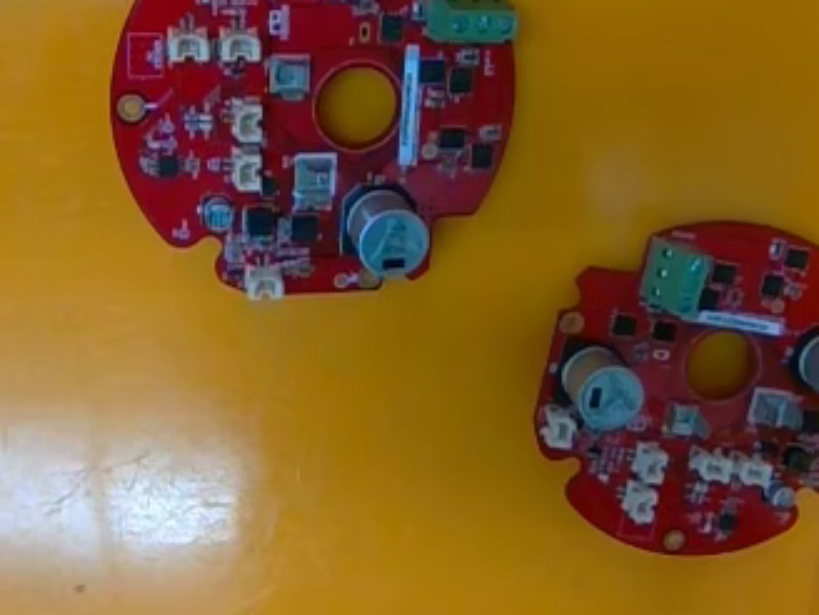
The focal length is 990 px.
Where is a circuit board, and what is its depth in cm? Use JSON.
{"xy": [630, 388], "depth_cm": 23.2}
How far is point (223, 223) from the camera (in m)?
0.22
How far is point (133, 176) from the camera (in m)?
0.22
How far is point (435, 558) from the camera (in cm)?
27.7
